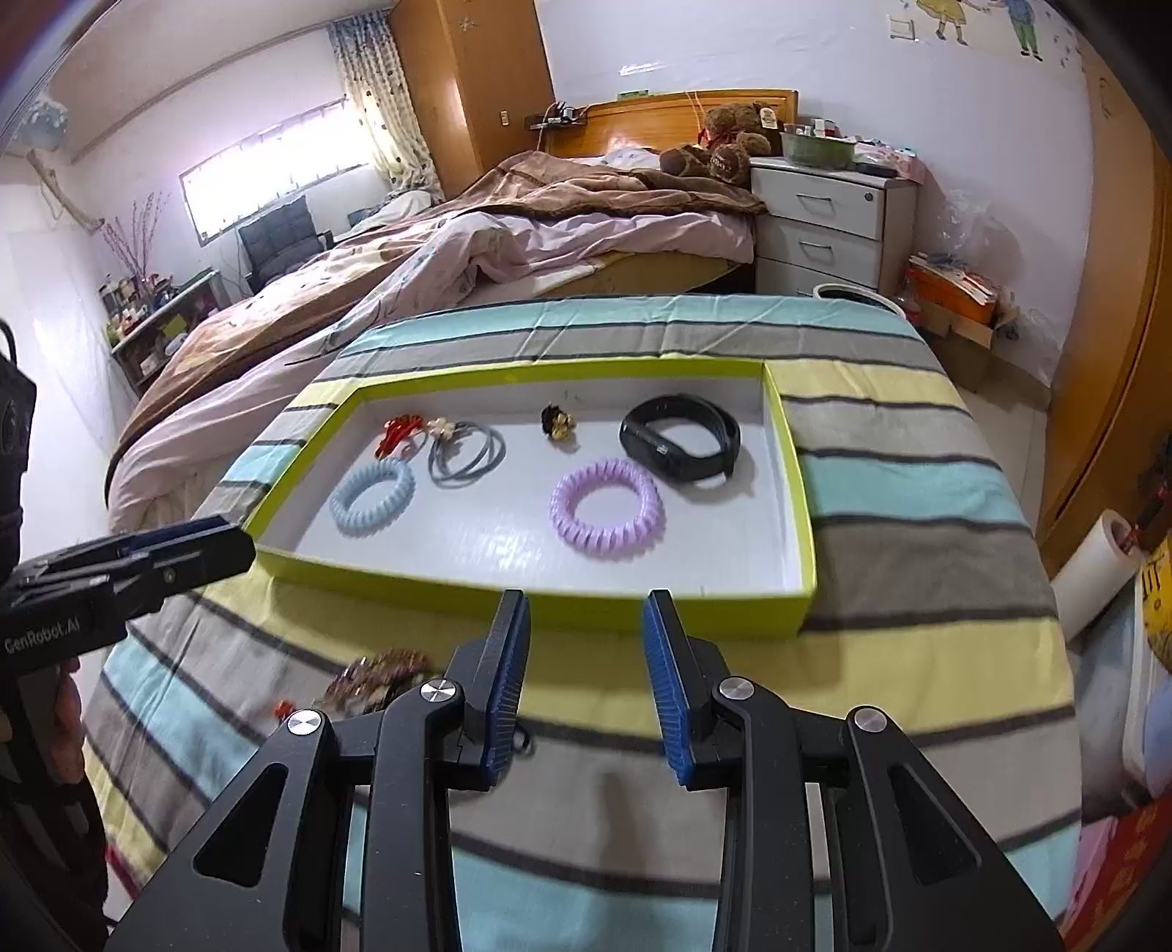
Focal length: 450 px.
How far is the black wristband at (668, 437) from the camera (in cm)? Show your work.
Physical span ≈ 6.1 cm
Endpoints: (620, 437), (740, 437)
Apparent span = 740 - 620 = 120 px
Distance = focal length · physical span / apparent span = 450 · 6.1 / 120 = 22.9 cm
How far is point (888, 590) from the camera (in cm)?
15.6
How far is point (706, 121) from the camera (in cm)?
106.9
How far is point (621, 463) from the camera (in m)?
0.225
